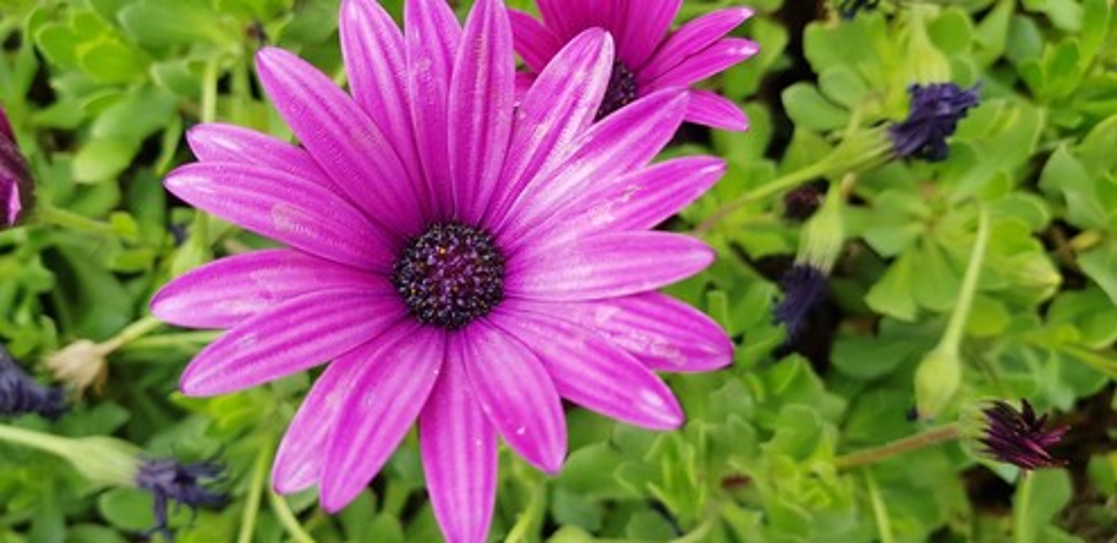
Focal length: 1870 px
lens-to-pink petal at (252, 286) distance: 200 mm
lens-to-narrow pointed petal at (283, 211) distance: 201 mm
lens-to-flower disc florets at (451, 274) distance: 225 mm
